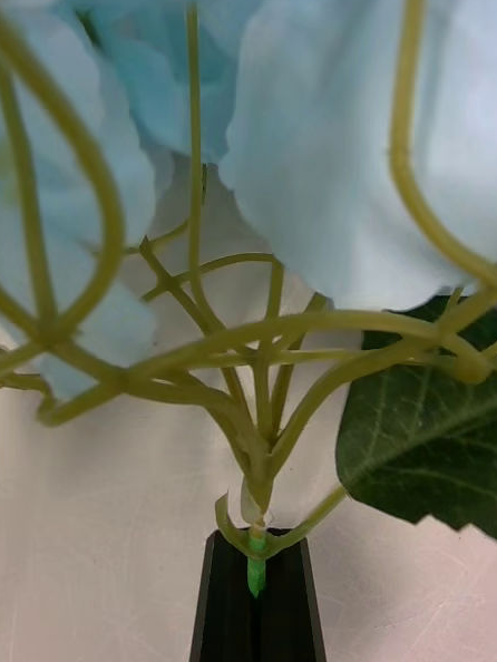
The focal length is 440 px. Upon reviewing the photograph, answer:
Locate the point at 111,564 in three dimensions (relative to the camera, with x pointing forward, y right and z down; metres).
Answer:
(0.127, -0.040, 0.068)

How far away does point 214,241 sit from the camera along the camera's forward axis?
10.7 centimetres

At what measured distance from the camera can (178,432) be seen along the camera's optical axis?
0.12m

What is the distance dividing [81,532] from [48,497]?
0.01m

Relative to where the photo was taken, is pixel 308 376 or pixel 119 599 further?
pixel 119 599

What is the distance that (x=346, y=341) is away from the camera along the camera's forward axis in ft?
0.34

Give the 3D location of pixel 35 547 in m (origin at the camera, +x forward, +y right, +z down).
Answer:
(0.130, -0.063, 0.064)

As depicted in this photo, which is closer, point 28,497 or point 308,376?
point 308,376

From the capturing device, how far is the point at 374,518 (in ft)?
0.37

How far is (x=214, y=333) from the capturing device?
0.10 m

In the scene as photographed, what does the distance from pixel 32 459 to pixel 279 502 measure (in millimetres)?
71

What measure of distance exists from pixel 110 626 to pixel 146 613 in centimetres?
1.3

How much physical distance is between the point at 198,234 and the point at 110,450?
0.06m

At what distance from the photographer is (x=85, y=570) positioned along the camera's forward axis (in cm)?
12.9

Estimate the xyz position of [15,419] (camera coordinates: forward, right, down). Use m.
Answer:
(0.123, -0.066, 0.025)

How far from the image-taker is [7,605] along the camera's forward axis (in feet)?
0.44

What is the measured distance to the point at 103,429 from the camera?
0.12m

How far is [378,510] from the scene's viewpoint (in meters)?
0.11

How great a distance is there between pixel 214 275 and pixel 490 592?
0.11 metres
